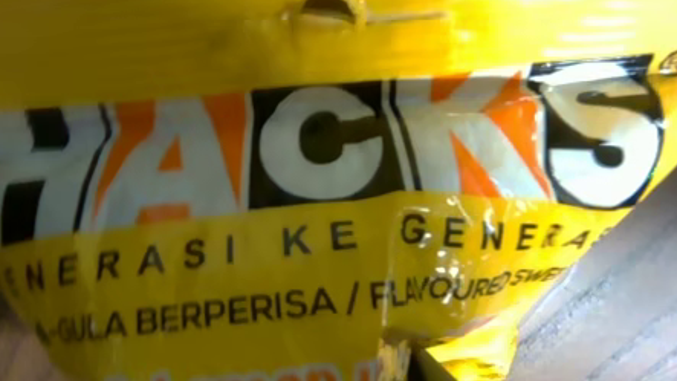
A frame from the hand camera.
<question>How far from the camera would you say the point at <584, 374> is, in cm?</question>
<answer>Around 12.0 centimeters.</answer>
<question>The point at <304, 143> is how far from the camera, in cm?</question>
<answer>That's 5.4 centimeters.</answer>
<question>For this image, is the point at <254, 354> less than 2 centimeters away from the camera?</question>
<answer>No</answer>
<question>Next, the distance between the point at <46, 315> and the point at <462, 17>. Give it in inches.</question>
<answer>Best guess: 2.2 inches.</answer>
